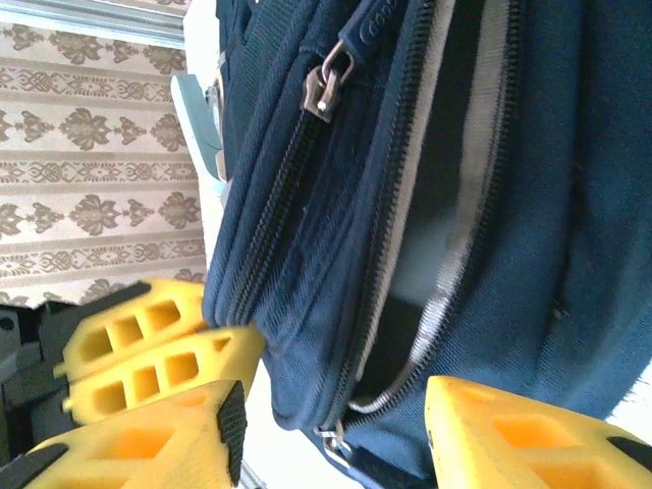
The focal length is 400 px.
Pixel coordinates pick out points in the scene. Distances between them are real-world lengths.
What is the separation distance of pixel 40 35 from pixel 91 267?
370mm

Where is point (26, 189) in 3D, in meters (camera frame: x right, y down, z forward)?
(-0.466, -0.084, 0.606)

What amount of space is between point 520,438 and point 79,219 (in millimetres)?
727

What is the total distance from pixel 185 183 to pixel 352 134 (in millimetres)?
690

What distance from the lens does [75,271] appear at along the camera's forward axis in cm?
64.0

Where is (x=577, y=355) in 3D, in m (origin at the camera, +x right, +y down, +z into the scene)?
(0.076, 0.034, 0.121)

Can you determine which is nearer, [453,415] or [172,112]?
[453,415]

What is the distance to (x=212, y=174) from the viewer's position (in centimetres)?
45.7

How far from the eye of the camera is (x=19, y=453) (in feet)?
0.41

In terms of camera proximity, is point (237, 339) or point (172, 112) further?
point (172, 112)

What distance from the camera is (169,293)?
0.469 ft

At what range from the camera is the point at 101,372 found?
131 mm

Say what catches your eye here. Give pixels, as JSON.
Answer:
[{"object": "main zip", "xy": [447, 295]}]

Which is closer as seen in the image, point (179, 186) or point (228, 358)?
point (228, 358)

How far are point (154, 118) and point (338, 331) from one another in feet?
2.36

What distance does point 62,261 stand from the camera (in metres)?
0.63

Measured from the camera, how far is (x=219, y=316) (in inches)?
4.66

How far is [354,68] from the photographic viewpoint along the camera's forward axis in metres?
0.10
